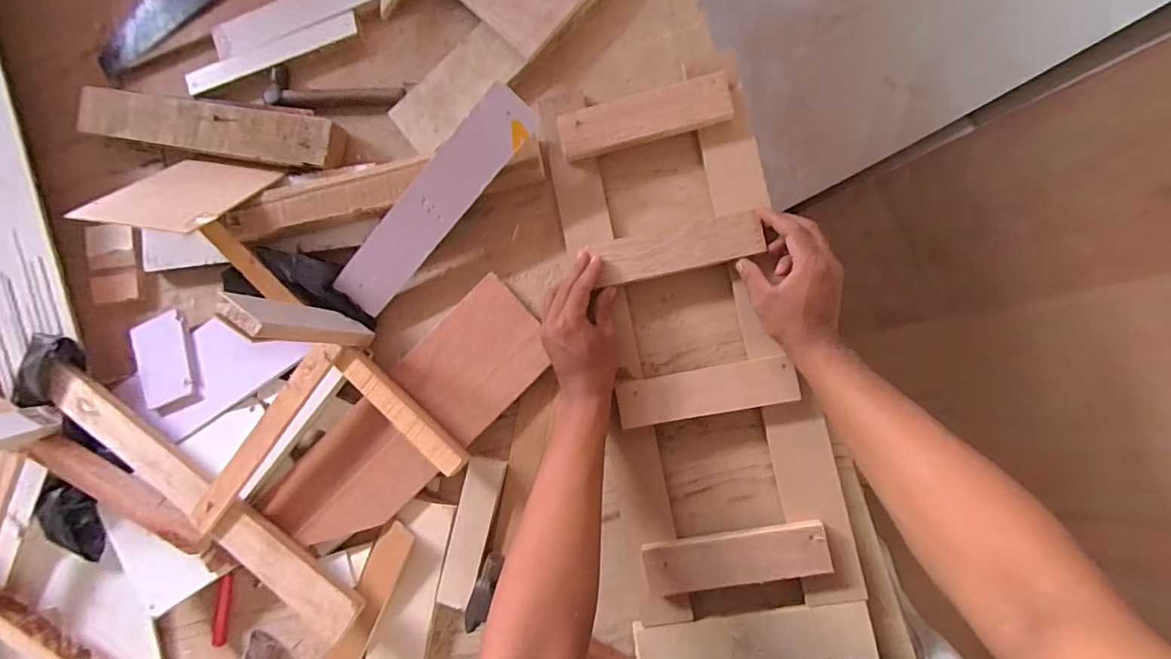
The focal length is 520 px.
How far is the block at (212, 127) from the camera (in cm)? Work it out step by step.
Endpoints: (77, 113), (346, 147)
Real size ≈ 34.3 cm
Apparent size = √((346 - 77)² + (147 - 113)²) = 271 px
Distance = focal length × real size / apparent size = 520 × 34.3 / 271 = 65.8 cm
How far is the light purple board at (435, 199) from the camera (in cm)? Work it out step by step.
Endpoints: (522, 100), (352, 301)
Real size ≈ 29.4 cm
Apparent size = √((522 - 352)² + (301 - 100)²) = 263 px
Distance = focal length × real size / apparent size = 520 × 29.4 / 263 = 58.1 cm
